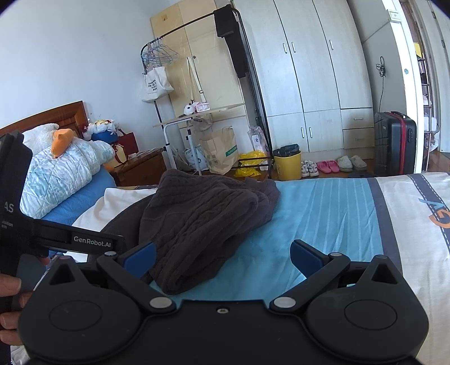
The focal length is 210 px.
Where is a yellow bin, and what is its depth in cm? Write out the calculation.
Position in the image: (288, 166)
Endpoints: (276, 169), (301, 166)
Span in pixels = sqrt((301 - 276)^2 + (169 - 166)^2) = 25 px
True span: about 20.8 cm
Distance from the camera = focal length * true span / span in pixels = 210 * 20.8 / 25 = 174.7 cm
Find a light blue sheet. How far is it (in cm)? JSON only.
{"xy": [332, 214], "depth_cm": 46.9}
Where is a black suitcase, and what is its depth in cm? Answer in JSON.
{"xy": [396, 131], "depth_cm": 83.9}
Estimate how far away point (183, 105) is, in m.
2.10
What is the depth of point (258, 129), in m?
1.91
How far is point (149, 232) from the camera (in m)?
0.49
